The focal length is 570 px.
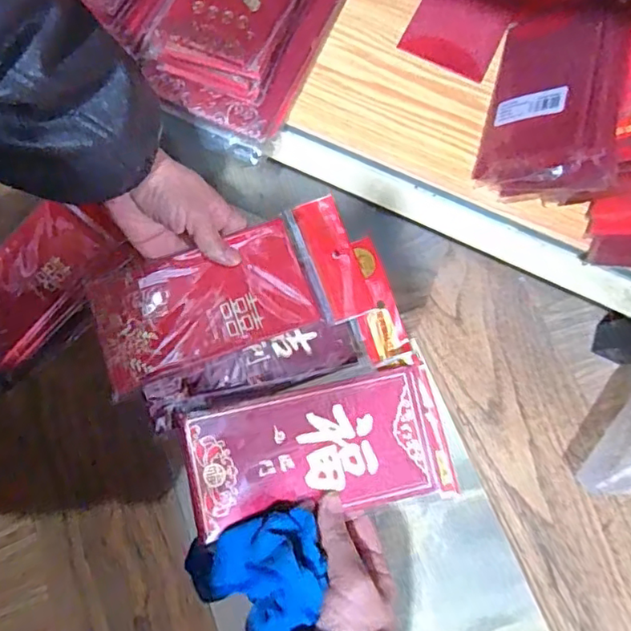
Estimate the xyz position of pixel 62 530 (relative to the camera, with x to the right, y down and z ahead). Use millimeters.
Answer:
(-230, 189, 528)

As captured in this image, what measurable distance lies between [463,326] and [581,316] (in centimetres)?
12.1

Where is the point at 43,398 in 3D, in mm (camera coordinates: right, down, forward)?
(-261, 78, 536)

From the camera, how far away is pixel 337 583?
37.9 cm

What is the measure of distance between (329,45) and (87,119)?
28.6cm

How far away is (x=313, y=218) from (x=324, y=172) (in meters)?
0.082

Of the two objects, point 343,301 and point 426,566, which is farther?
point 426,566

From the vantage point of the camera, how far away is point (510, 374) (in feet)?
2.004

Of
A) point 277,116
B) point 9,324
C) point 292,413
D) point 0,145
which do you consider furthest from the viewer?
point 9,324

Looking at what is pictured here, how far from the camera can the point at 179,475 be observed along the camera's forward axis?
543 mm

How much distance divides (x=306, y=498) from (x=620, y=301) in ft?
1.036

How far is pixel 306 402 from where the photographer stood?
0.423 metres

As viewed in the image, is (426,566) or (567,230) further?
(426,566)

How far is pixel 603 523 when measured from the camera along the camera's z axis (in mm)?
601

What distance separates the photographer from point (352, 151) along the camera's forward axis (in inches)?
20.11

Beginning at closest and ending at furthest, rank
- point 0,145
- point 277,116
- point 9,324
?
point 0,145
point 277,116
point 9,324

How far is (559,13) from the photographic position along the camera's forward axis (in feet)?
1.663

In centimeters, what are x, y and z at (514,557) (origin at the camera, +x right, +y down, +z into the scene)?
(16.7, 20.4, 58.5)

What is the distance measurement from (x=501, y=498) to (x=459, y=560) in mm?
66

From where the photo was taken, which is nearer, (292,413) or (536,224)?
(292,413)

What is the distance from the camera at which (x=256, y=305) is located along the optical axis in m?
0.447

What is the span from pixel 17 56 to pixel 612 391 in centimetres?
59.8

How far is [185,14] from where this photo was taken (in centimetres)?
43.0
